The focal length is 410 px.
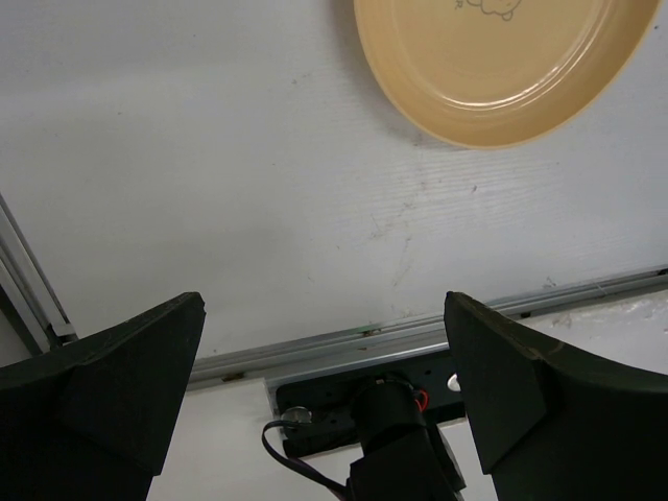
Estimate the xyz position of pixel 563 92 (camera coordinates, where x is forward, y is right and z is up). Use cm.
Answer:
(28.0, 15.6, 11.4)

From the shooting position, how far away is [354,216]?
12.32 inches

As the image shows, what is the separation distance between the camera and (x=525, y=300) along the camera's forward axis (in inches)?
15.35

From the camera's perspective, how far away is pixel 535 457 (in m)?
0.083

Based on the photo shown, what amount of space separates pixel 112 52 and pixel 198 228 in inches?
4.68

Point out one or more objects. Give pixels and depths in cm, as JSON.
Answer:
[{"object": "yellow-orange plate", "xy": [501, 63], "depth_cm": 27.2}]

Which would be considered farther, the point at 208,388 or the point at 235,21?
the point at 208,388

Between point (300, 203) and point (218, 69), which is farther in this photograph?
point (300, 203)

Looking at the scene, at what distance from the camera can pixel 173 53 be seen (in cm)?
24.0

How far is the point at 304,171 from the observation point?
0.948 ft

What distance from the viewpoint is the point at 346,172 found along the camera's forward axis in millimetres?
295

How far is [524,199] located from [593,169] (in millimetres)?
62

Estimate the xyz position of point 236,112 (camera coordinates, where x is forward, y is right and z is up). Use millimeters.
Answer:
(261, -65, 93)

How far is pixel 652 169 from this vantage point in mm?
343

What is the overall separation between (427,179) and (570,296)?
8.28 inches

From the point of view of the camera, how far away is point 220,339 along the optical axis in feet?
1.134

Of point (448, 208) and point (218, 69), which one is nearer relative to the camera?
point (218, 69)

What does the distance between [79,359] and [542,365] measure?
96 millimetres
